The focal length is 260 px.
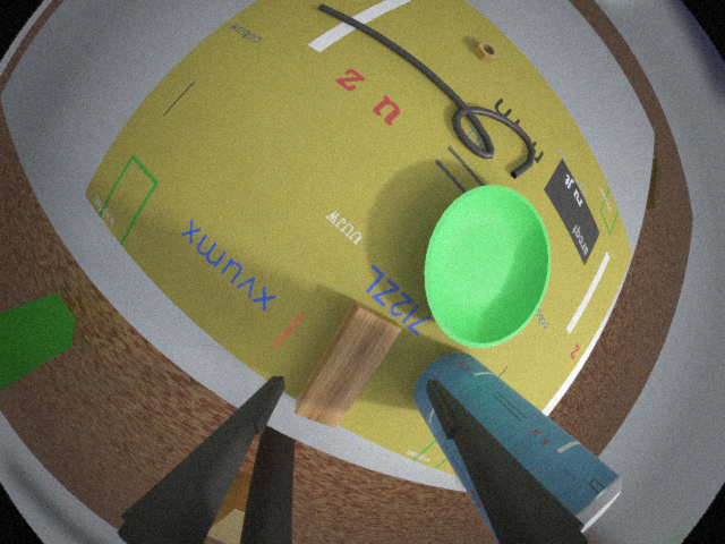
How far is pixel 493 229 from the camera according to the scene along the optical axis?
0.150 metres

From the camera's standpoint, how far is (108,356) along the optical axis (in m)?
0.808

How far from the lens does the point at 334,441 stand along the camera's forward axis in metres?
0.160

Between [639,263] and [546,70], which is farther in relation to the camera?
[639,263]

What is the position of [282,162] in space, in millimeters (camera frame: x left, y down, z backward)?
(43, -59, -128)

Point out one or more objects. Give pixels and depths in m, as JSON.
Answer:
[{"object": "nut", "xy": [484, 54], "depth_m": 0.127}, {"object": "bowl", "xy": [487, 266], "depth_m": 0.153}, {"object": "block", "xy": [347, 365], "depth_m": 0.134}, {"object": "can", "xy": [519, 438], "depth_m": 0.076}]

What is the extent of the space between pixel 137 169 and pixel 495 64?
0.864 ft

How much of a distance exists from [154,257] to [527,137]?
26.0 centimetres

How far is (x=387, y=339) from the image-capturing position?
13.5 centimetres

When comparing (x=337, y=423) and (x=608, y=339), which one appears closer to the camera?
(x=337, y=423)

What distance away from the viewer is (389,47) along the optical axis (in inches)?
4.80

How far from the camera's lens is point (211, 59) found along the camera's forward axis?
0.352 feet

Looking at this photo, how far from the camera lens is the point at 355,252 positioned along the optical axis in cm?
14.2

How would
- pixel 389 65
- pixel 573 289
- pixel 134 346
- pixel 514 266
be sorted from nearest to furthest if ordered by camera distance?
pixel 389 65, pixel 514 266, pixel 573 289, pixel 134 346

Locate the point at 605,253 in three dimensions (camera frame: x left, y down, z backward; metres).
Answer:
(-0.246, -0.019, -0.182)

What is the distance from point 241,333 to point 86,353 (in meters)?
1.595

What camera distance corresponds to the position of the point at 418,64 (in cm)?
12.5

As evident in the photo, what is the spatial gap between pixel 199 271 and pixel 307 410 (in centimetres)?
10.1
